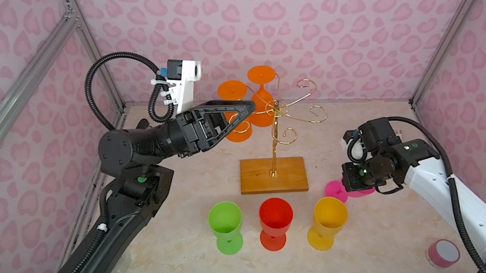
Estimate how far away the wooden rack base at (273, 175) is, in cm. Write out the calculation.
True span ≈ 21.5 cm
Edge pixels: (240, 177), (306, 173)
Apparent span = √((306 − 240)² + (177 − 173)²) = 66 px
Focal length ≈ 310 px
Depth = focal length × true span / apparent span = 310 × 21.5 / 66 = 101.0 cm
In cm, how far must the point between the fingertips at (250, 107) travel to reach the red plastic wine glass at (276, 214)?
39.6
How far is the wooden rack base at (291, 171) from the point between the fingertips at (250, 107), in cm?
56.4
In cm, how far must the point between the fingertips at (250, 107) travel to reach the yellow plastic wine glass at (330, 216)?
46.7
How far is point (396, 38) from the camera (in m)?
1.056
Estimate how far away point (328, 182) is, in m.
0.983
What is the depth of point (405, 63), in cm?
113.4
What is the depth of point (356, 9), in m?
0.974
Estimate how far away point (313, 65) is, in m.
1.138
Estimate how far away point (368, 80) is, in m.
1.192
